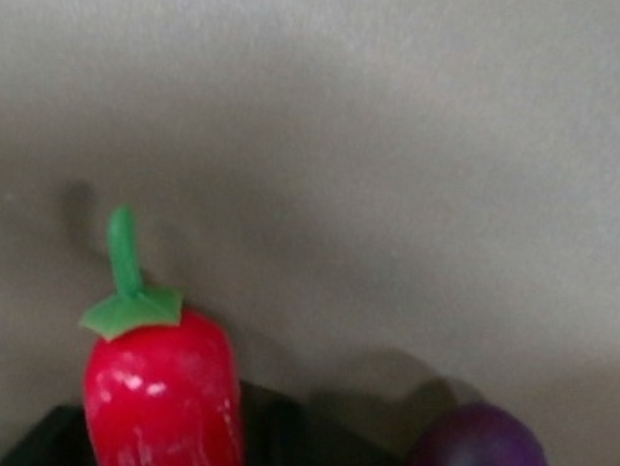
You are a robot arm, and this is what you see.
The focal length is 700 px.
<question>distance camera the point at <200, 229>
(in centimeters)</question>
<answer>14.1 centimeters.</answer>
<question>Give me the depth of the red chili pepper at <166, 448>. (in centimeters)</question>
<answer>12.7 centimeters.</answer>
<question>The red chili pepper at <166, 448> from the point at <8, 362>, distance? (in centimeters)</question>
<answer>4.2 centimeters.</answer>
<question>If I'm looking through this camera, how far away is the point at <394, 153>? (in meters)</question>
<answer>0.145 meters.</answer>
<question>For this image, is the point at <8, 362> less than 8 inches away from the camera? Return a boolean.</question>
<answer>True</answer>
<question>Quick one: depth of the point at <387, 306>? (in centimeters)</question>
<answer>15.4 centimeters.</answer>
